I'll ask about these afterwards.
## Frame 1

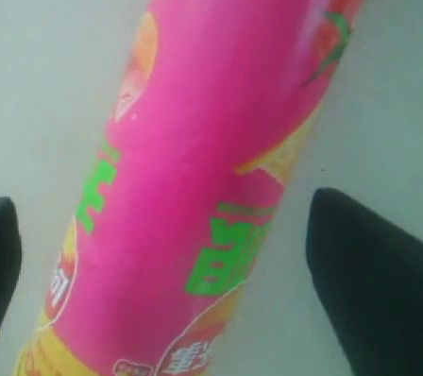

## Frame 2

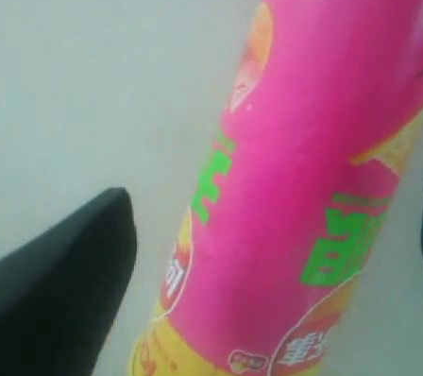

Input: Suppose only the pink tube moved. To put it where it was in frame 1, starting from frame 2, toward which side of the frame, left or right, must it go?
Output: Left.
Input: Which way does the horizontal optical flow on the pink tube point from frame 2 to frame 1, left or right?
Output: Left.
